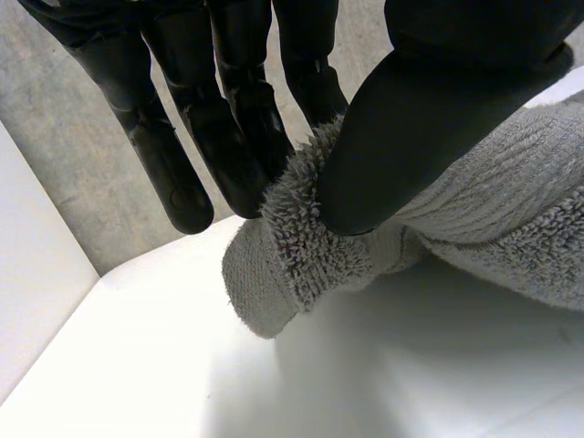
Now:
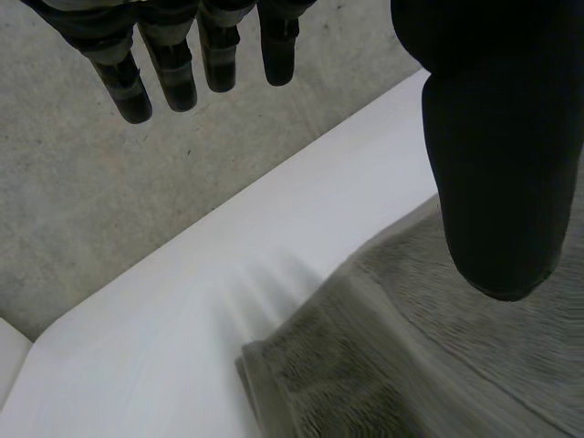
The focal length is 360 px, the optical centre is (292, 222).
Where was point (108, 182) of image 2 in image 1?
[188, 155]
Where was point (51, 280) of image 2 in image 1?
[126, 228]
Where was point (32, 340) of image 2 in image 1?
[100, 275]
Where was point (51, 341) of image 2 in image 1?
[115, 278]
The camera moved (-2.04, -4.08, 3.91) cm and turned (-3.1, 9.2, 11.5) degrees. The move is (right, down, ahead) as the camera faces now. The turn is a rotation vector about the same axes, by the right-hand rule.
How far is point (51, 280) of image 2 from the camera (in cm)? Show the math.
In image 1: (126, 228)
Lens distortion: small
Without the rotation = (126, 228) rotated by (3.1, -9.2, -11.5) degrees = (54, 250)
Parallax in y = 250 - 280 = -30 px
Pixels from centre = 250 - 222 = 28 px
Depth = (focal length × move down - pixels from centre × move ahead) / parallax = (360 × (-4.08) - 28 × 3.91) / (-30) = (-1468.8 - 109.48) / (-30) = -1578.28 / (-30) = 52.6 cm
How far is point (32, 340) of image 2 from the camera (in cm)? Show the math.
In image 1: (100, 275)
Lens distortion: small
Without the rotation = (100, 275) rotated by (3.1, -9.2, -11.5) degrees = (35, 307)
Parallax in y = 307 - 340 = -33 px
Pixels from centre = 307 - 222 = 85 px
Depth = (focal length × move down - pixels from centre × move ahead) / parallax = (360 × (-4.08) - 85 × 3.91) / (-33) = (-1468.8 - 332.35) / (-33) = -1801.15 / (-33) = 54.6 cm
